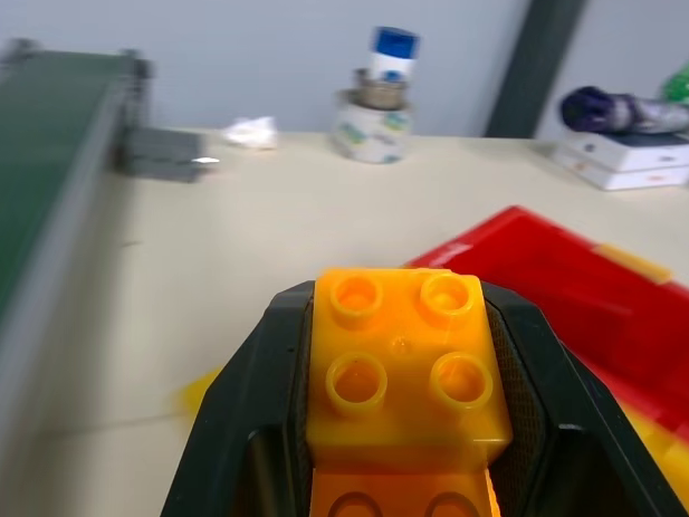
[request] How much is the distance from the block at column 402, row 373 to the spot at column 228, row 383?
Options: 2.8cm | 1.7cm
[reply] 2.8cm
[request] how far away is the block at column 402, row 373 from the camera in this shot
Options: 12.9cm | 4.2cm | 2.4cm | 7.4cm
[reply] 7.4cm
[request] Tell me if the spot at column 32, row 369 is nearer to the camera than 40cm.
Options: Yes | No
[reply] Yes
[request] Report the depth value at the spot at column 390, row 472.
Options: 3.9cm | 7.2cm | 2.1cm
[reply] 7.2cm
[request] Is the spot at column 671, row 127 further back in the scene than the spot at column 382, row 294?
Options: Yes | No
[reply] Yes
